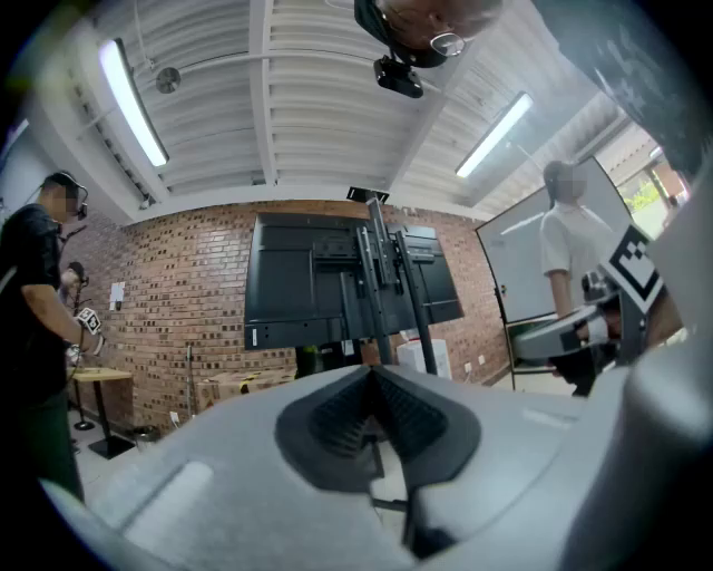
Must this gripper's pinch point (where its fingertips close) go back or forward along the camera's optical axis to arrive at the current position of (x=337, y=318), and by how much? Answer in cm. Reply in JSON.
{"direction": "forward", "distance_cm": 57.5}

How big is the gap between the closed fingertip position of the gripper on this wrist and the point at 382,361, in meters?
0.53

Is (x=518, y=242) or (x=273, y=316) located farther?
(x=518, y=242)

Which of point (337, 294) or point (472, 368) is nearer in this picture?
point (337, 294)

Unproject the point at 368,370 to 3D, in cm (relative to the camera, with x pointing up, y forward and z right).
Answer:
(-5.5, 10.2, 0.3)

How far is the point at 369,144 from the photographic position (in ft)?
4.80

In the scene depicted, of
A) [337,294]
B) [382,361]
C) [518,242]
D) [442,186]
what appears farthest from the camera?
[442,186]

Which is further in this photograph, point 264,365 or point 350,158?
point 350,158

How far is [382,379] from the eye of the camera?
95mm

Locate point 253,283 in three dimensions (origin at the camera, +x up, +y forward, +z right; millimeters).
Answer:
(9, 638, -464)

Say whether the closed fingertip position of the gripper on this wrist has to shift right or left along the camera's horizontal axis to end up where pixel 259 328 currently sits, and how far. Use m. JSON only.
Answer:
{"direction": "left", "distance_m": 0.413}

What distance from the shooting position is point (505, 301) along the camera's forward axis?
109.8 centimetres

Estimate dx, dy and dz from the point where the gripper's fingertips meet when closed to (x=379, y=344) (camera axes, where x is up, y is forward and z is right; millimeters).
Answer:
(-162, 495, 51)

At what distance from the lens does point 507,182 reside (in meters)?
1.90

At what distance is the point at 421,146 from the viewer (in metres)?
1.50

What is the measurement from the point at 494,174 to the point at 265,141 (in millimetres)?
2865

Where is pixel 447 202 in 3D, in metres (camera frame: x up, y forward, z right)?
(1.250, 2.216, 1.251)

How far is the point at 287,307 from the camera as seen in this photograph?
64.9cm

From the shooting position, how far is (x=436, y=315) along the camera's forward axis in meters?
0.85

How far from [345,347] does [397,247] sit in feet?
2.03

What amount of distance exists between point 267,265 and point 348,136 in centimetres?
157.5

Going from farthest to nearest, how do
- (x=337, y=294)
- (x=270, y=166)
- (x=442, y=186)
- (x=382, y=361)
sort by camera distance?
(x=442, y=186) > (x=270, y=166) > (x=337, y=294) > (x=382, y=361)

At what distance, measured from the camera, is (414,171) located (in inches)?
71.25

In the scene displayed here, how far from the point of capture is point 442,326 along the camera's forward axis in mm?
1528

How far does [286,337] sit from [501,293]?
1503 mm

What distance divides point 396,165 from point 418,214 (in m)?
0.64

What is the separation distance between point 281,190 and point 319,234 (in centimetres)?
129.8
